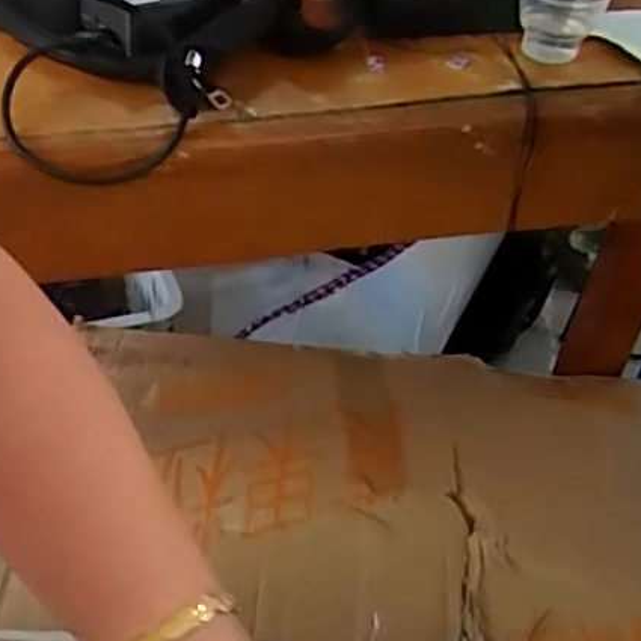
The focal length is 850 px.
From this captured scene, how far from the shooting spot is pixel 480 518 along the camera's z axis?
0.63m

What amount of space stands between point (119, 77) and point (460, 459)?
37.5 centimetres

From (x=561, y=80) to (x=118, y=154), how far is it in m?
0.29

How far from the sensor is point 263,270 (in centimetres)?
119.0

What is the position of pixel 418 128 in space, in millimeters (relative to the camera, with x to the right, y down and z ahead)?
(59, -117, 532)

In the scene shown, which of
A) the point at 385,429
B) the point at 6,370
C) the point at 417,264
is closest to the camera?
the point at 6,370

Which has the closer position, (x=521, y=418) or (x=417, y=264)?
(x=521, y=418)

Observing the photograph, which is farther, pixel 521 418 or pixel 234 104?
pixel 521 418

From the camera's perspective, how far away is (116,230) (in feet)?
1.72

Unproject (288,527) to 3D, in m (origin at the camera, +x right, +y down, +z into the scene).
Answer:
(-0.023, 0.152, 0.615)

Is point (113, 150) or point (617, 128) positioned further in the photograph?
point (617, 128)

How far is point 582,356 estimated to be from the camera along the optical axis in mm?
772

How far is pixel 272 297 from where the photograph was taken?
1.21 meters

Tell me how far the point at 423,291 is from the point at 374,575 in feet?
1.67

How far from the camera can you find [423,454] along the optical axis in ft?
2.18

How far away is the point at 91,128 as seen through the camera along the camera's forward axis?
1.606 ft

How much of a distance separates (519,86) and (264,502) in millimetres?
339

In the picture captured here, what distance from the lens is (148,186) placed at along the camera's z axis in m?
0.50

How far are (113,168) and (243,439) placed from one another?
0.26 meters

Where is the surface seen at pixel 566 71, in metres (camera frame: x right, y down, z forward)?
(0.158, -0.160, 0.570)

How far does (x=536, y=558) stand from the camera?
61.0 cm

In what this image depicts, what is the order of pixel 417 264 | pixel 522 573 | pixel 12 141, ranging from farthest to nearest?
pixel 417 264
pixel 522 573
pixel 12 141

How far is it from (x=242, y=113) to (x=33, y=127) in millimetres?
122
